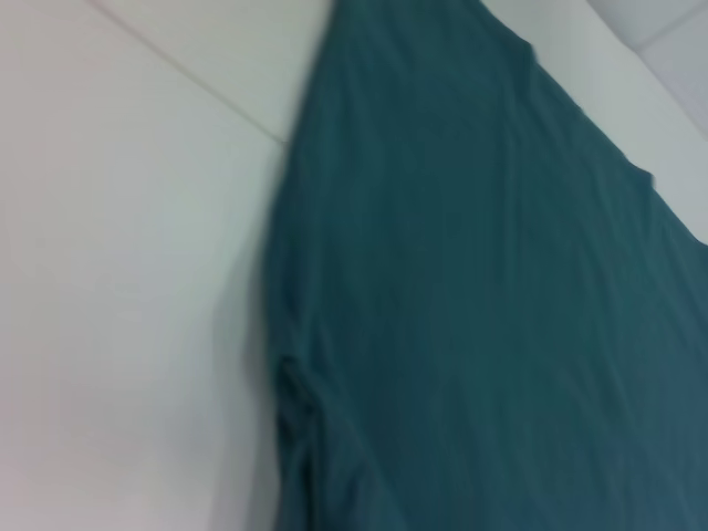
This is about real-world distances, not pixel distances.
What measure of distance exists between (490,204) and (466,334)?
0.11m

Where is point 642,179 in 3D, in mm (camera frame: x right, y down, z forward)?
(277, -85, 639)

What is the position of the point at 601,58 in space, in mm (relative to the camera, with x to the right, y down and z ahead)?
(281, -235, 752)

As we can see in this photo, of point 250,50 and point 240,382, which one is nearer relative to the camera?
point 240,382

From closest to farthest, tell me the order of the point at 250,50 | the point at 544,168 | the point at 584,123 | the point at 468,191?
the point at 250,50 < the point at 468,191 < the point at 544,168 < the point at 584,123

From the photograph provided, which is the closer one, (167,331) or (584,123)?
(167,331)

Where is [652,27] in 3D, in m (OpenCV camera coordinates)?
(0.378, -0.302, 0.844)

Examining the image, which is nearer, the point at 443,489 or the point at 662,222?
the point at 443,489

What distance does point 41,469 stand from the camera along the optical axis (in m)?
0.19

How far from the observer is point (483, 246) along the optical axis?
0.40 m

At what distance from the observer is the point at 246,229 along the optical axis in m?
0.28

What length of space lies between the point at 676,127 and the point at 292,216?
0.73 meters

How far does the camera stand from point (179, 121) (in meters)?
0.28

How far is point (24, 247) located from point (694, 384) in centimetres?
50.2

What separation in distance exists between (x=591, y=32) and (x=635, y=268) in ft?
1.13

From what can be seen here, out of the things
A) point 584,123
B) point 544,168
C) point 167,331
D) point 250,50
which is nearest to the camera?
point 167,331

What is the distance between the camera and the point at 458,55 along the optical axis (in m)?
0.48

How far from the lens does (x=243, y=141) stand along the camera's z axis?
0.30 metres

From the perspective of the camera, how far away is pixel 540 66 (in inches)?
23.43

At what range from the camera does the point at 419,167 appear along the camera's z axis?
1.272ft

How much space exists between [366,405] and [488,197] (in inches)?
7.98

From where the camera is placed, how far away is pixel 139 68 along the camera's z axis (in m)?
0.28

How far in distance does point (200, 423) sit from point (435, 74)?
0.995ft
